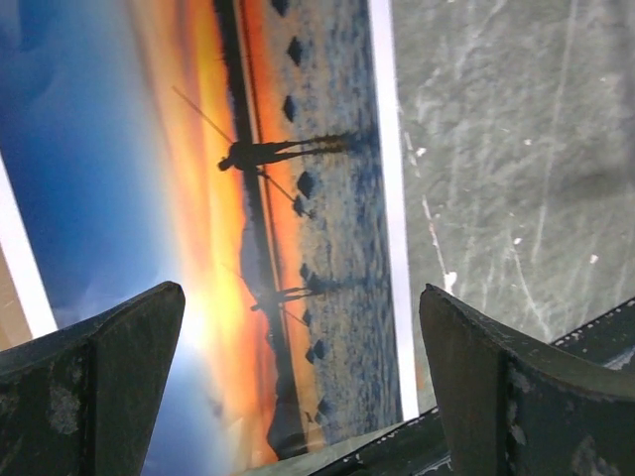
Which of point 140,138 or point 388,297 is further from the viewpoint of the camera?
point 388,297

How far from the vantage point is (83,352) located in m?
0.086

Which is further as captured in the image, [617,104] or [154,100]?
[617,104]

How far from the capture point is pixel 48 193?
28.9cm

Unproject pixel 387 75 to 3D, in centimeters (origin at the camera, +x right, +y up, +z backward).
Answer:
(5.5, 12.7, -33.5)

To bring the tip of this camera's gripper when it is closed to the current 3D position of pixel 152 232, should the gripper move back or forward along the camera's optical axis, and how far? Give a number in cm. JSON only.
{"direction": "forward", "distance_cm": 16.5}

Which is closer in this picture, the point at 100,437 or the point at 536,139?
the point at 100,437

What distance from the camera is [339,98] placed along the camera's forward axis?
331 millimetres

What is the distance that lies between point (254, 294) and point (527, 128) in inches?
11.36

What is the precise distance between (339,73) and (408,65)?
0.205 ft

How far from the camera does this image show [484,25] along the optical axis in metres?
0.358

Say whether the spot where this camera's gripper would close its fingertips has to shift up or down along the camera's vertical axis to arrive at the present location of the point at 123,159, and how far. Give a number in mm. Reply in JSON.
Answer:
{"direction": "up", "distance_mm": 73}

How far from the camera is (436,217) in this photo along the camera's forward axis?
38.7 centimetres

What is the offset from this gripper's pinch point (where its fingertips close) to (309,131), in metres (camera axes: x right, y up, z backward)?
(0.000, 0.101, -0.182)

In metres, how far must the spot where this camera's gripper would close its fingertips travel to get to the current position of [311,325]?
0.228

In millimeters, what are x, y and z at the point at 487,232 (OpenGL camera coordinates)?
(162, 5, -407)

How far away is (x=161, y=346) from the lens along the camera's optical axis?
0.129m

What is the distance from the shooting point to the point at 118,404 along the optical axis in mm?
101

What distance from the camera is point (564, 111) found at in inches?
15.79

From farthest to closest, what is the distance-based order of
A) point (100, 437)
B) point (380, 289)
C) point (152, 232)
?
1. point (380, 289)
2. point (152, 232)
3. point (100, 437)

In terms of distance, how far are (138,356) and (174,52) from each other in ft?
0.799

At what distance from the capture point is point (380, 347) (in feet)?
1.295

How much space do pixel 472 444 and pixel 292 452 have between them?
1.105 ft

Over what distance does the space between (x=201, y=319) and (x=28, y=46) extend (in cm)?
21.9

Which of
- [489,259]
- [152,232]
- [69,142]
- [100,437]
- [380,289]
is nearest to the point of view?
[100,437]

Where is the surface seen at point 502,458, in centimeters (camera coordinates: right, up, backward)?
(3.6, -4.3, -8.3)

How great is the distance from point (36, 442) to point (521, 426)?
0.277 feet
